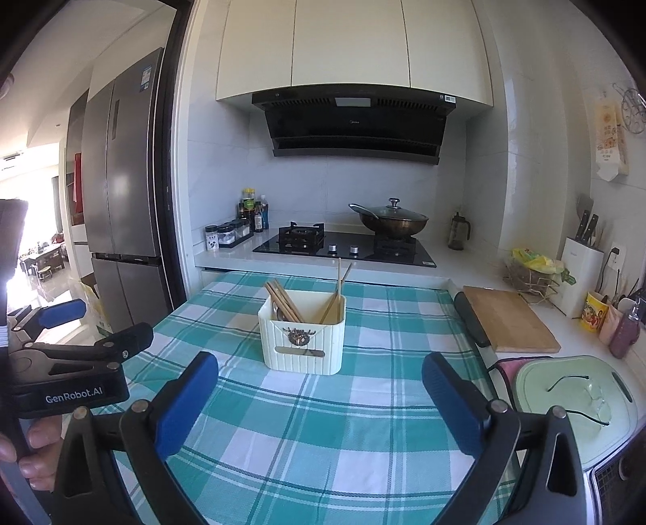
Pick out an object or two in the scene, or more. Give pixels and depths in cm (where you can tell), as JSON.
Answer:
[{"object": "knife block", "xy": [582, 259]}, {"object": "pale green lid", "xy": [573, 400]}, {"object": "wok", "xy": [390, 222], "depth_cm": 93.5}, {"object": "wooden cutting board", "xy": [509, 323], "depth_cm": 47.2}]

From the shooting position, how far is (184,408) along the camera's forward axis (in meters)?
0.08

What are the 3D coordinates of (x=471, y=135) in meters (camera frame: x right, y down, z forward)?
(0.796, -0.749, 0.953)

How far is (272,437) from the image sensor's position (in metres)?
0.33

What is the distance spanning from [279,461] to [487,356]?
18.38 inches

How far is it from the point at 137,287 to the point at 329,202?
1.17 metres

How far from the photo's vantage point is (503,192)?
2.378 ft

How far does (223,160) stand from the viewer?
3.546 feet

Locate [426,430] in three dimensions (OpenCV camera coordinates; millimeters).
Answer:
(180, 254, 332)

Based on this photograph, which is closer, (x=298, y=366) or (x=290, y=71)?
(x=298, y=366)

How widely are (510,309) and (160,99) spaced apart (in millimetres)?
1425

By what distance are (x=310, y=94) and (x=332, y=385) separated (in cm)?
104.5

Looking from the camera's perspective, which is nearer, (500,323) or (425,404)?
(425,404)

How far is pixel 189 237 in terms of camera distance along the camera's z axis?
928mm

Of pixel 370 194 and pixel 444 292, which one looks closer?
pixel 444 292

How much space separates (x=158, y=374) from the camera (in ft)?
1.39

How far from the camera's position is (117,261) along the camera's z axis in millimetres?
1048

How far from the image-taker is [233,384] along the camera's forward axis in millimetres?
432
